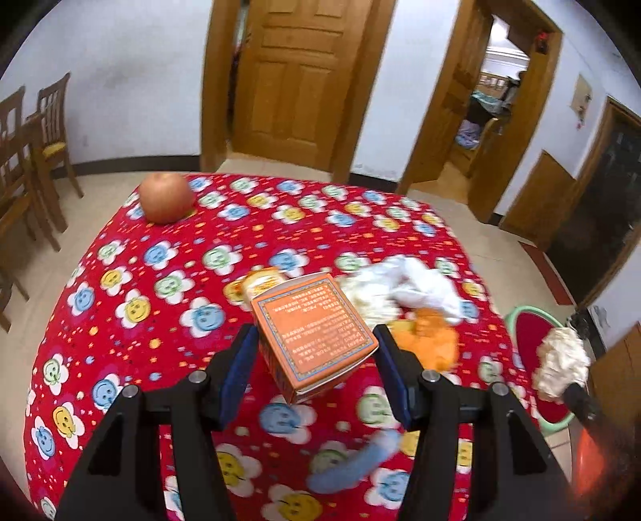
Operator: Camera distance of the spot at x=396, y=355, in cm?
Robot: 9.1 cm
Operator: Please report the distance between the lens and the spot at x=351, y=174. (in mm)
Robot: 1513 mm
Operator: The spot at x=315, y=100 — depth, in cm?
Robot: 135.4 cm
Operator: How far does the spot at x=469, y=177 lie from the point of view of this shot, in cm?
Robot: 255.9 cm
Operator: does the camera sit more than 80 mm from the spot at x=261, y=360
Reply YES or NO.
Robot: YES
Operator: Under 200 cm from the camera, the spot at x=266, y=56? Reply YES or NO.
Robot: YES
